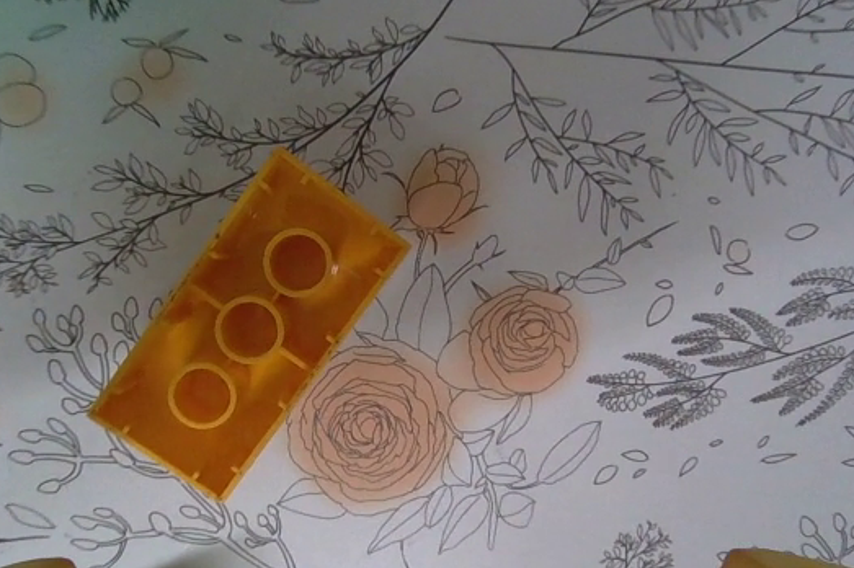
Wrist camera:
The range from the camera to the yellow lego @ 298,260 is 5 inches.
